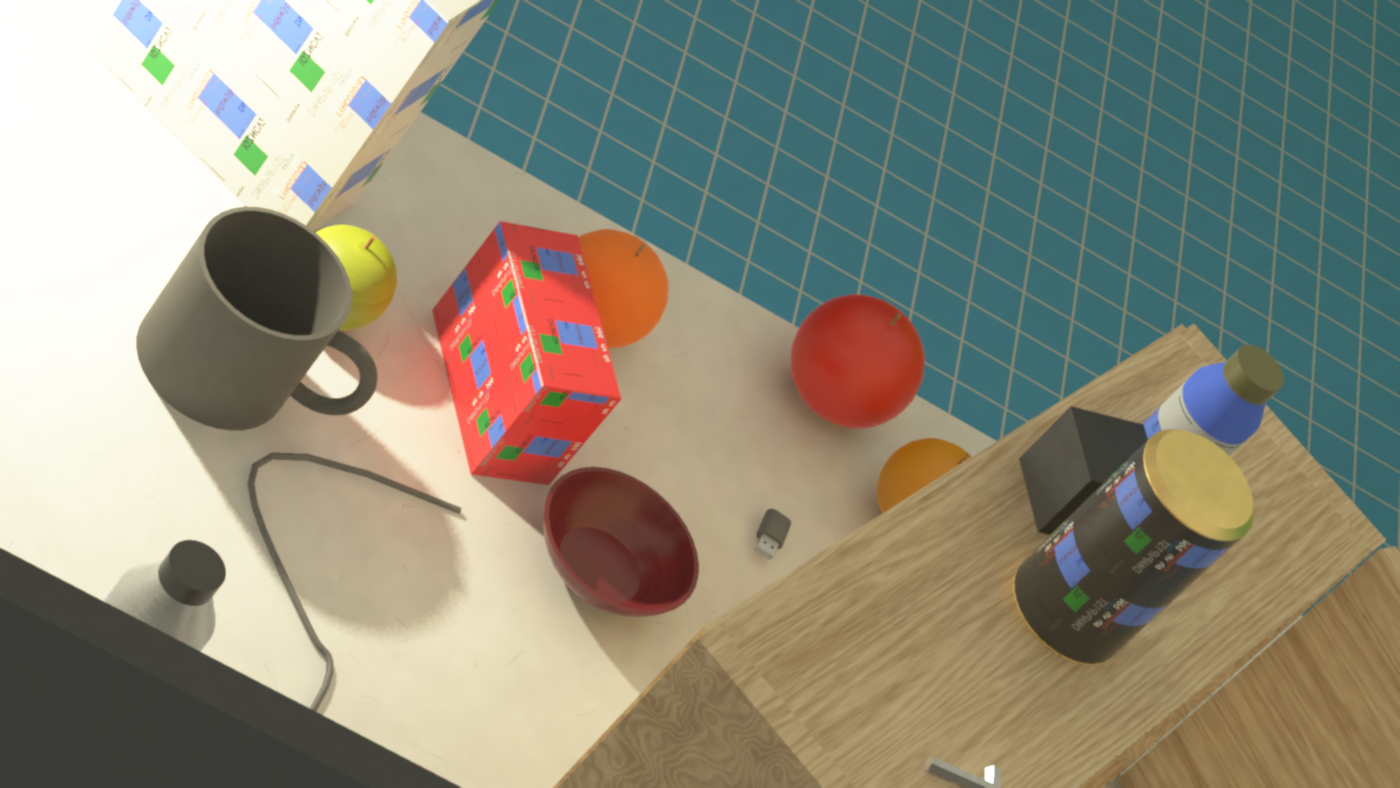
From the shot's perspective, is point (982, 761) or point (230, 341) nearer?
point (982, 761)

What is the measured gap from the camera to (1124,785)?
2112 millimetres

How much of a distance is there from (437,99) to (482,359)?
1195 mm

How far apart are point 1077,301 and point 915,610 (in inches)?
70.86

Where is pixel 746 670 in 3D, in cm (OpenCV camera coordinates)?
(2.2, 13.0, 162.9)

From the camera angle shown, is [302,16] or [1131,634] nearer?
[1131,634]

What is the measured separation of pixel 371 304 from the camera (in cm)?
197.2

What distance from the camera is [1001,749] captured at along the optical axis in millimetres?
1688

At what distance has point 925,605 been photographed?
1.723m

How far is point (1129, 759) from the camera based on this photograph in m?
2.095

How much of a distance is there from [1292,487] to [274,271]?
1.912ft

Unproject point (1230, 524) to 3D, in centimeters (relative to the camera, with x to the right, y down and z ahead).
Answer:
(25.8, 6.3, 168.4)

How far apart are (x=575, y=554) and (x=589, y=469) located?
1.97 inches

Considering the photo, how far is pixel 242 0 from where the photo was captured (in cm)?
195.8

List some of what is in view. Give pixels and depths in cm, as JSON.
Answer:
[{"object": "plug", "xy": [772, 533], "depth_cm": 207.7}, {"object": "bowl", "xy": [619, 543], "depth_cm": 201.3}]

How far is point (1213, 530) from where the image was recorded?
1.677 metres

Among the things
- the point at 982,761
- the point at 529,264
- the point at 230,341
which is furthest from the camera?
the point at 529,264

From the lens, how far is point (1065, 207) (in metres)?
3.572
